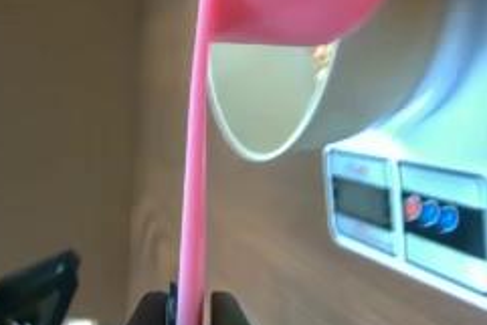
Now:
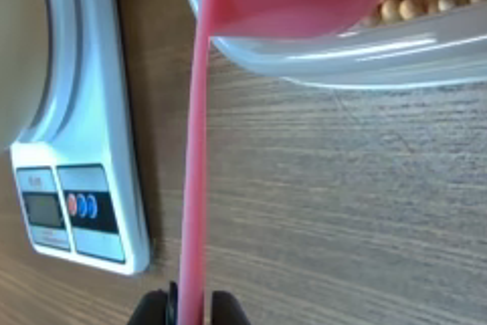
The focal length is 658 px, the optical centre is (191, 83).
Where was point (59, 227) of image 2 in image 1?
[383, 226]
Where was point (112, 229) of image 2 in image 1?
[476, 253]
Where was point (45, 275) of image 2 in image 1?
[338, 267]
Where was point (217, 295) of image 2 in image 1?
on the gripper
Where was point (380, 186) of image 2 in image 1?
out of view
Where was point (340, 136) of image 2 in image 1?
out of view
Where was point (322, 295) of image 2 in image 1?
out of view
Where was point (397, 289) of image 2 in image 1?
out of view
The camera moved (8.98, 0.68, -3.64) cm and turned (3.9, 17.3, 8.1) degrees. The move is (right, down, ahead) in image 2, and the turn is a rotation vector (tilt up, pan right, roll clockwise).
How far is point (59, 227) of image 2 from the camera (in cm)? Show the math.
Same point in image 1: (383, 226)
Lens distortion: small
Corrected for the turn = (383, 226) rotated by (-3.9, -17.3, -8.1) degrees = (202, 252)
Shift in x = 202 − 59 = 143 px
Pixels from centre = 202 − 191 = 11 px
Depth = (focal length × move right − pixels from centre × move ahead) ÷ shift = (658 × 8.98 − 11 × (-3.64)) ÷ 143 = (5908.84 − (-40.04)) ÷ 143 = 5948.88 ÷ 143 = 41.6 cm
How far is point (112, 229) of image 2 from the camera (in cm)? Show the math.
Same point in image 1: (476, 253)
Lens distortion: small
Corrected for the turn = (476, 253) rotated by (-3.9, -17.3, -8.1) degrees = (287, 260)
Shift in x = 287 − 112 = 175 px
Pixels from centre = 287 − 191 = 96 px
Depth = (focal length × move right − pixels from centre × move ahead) ÷ shift = (658 × 8.98 − 96 × (-3.64)) ÷ 175 = (5908.84 − (-349.44)) ÷ 175 = 6258.28 ÷ 175 = 35.8 cm
